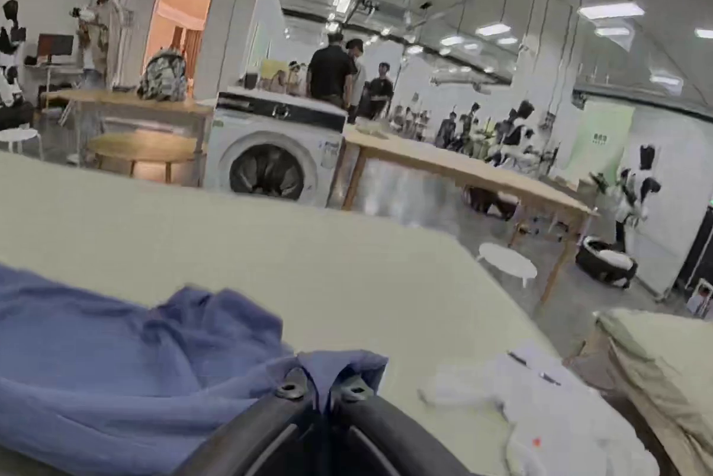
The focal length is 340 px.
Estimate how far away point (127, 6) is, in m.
4.619
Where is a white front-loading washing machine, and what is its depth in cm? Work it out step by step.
Location: (272, 144)
Edges: (209, 135), (337, 156)
Apparent span = √((337 − 209)² + (156 − 135)²) = 130 px
Actual span ≈ 58.1 cm
Depth = focal length × actual span / apparent span = 340 × 58.1 / 130 = 152.0 cm
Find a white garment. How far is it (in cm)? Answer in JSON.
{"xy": [568, 434], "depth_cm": 31.8}
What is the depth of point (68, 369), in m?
0.319
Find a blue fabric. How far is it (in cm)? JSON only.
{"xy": [99, 387], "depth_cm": 31.7}
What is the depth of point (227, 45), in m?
5.487
